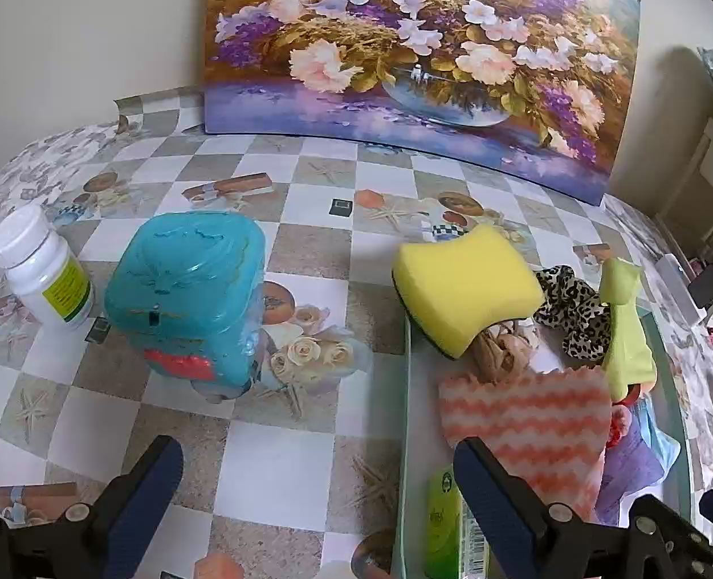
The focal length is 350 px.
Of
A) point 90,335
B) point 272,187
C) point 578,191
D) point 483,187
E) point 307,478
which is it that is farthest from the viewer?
point 578,191

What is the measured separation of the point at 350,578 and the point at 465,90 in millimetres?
500

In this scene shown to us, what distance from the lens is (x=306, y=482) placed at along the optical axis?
180mm

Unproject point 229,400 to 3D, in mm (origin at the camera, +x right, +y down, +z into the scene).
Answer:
(-81, 70, 205)

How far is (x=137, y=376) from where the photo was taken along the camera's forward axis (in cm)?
20.3

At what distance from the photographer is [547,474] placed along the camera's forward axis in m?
0.148

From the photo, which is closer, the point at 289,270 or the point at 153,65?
the point at 289,270

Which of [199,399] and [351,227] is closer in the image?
[199,399]

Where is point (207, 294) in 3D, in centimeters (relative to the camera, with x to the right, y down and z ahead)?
(-6.9, 0.1, 15.2)

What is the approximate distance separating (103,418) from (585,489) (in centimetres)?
30.9

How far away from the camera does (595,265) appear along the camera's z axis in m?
0.357

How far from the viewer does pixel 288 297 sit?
26.3cm

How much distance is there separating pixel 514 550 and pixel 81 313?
30.6cm

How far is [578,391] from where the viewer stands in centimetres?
16.1

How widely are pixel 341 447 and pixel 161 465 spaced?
0.438 feet

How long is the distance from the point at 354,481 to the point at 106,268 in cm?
27.5

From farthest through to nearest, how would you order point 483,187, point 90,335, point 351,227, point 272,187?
point 483,187
point 272,187
point 351,227
point 90,335

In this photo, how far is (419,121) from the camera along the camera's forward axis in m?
0.410

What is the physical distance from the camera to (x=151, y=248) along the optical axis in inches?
6.48

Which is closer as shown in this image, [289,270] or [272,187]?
[289,270]

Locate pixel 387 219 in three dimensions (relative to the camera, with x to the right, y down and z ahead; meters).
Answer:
(0.031, -0.068, 0.333)

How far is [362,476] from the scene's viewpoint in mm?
187

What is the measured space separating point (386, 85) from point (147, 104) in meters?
0.355
